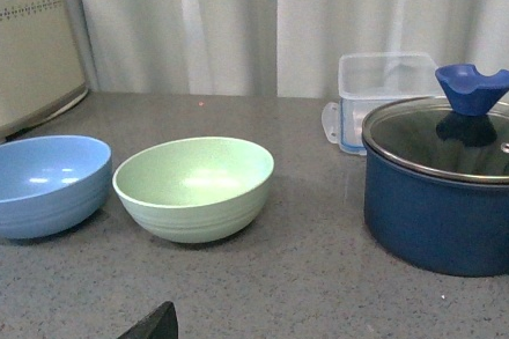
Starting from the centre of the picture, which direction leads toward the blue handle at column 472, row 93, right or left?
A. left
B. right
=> B
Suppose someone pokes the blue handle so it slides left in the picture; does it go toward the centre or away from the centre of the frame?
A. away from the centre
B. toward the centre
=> B
